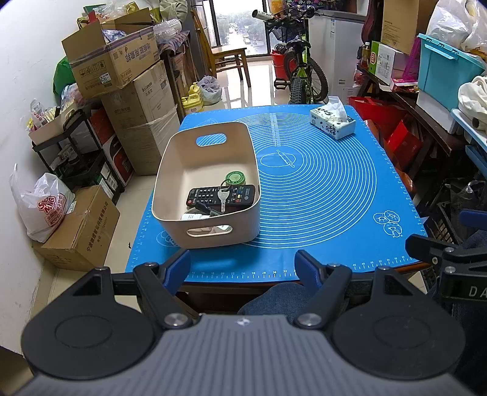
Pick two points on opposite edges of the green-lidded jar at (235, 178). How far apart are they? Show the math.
Physical size ≈ 5.0 cm
Edge pixels: (225, 178), (245, 178)
Apparent size = 245 - 225 = 20 px
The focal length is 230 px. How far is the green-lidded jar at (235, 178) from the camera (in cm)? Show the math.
Distance from the camera = focal length · physical size / apparent size = 230 · 5.0 / 20 = 57.5 cm
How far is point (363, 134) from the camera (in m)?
0.672
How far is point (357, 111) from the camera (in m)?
1.188
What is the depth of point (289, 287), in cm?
32.5
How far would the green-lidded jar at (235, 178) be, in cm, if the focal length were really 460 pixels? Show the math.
Distance from the camera = focal length · physical size / apparent size = 460 · 5.0 / 20 = 115.0 cm
